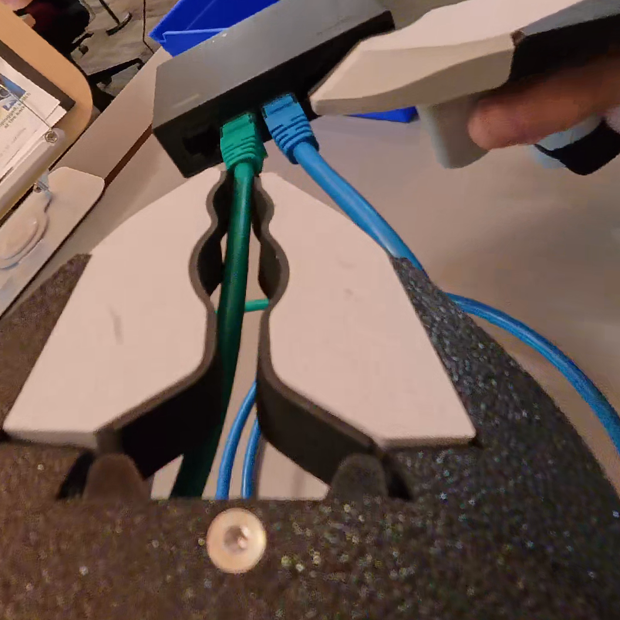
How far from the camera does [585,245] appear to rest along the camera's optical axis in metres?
0.27

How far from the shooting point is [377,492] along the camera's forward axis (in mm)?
64

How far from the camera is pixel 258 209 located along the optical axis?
0.381ft

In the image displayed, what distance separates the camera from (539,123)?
0.15 meters

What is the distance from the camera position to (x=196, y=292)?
0.08 meters

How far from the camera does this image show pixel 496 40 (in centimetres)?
12.4

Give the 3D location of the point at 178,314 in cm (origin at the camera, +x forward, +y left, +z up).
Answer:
(8.0, 2.3, 0.0)

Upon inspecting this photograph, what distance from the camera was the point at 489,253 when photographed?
28.5 centimetres

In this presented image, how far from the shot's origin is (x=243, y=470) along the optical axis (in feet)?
0.91

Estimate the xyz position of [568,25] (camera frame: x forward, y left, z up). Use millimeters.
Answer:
(120, -65, 74)

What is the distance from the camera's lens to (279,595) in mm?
52
